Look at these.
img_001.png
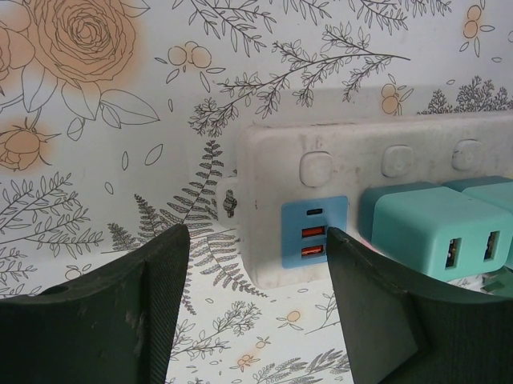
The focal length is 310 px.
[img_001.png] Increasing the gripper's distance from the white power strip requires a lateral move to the left.
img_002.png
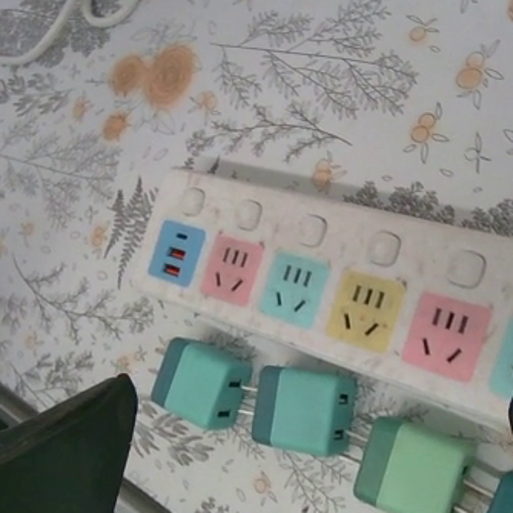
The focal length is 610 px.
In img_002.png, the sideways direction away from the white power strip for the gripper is left.
